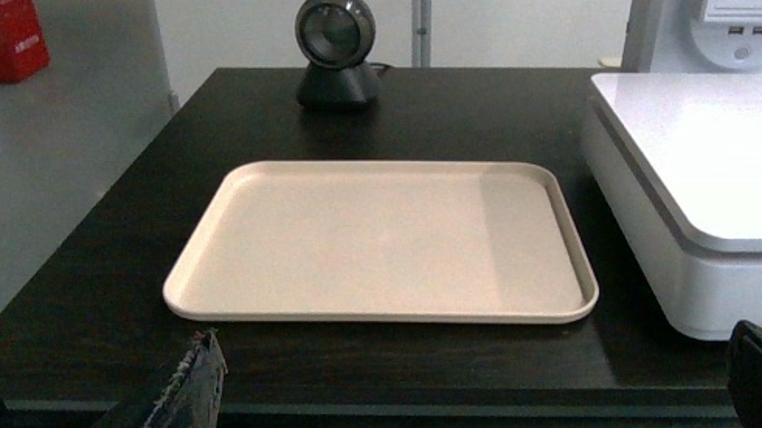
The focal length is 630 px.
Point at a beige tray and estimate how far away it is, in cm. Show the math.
Location: (297, 241)
Edge pixels: (190, 239), (580, 243)
Apparent size = sqrt((580 - 190)^2 + (243 - 239)^2) = 390 px
Physical size: about 29.9 cm
Depth = focal length * physical size / apparent size = 630 * 29.9 / 390 = 48.3 cm
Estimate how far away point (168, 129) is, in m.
0.694
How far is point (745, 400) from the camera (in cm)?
9.5
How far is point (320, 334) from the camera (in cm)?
41.2
